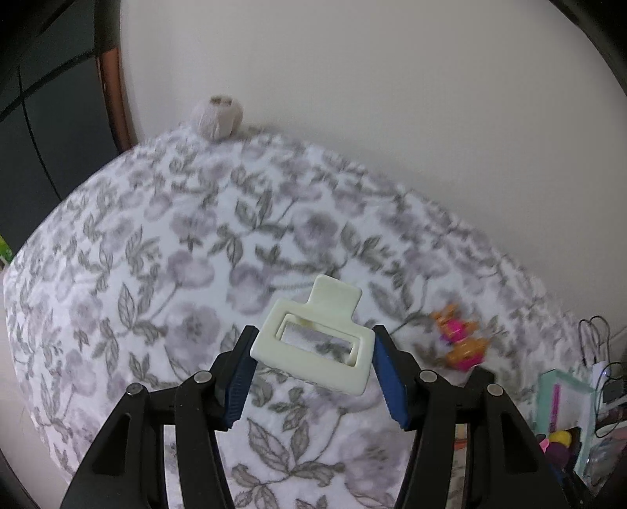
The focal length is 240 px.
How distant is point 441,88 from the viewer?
263 millimetres

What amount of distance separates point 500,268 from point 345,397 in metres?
0.329

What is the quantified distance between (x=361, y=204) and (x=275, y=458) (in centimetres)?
33.5

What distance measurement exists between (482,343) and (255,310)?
0.783ft

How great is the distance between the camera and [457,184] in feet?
1.165

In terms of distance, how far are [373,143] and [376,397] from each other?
1.356ft

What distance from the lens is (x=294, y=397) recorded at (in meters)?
0.192

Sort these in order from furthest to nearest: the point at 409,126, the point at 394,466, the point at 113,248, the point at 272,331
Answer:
the point at 409,126 > the point at 113,248 > the point at 394,466 > the point at 272,331

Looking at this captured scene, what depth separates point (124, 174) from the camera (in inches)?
13.62

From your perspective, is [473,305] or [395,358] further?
[473,305]

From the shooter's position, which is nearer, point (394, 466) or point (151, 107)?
point (394, 466)

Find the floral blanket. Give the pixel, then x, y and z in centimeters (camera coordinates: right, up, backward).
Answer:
(156,274), at (-18.3, -0.6, -24.2)

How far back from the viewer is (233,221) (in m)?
0.300

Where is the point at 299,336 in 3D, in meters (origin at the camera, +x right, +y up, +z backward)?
(-0.012, -0.065, -0.225)

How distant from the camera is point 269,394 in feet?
0.626

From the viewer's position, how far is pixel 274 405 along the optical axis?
18.5cm

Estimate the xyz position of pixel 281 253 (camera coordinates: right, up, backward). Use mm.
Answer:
(-36, 19, -279)

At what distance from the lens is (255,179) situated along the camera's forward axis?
35.4 centimetres
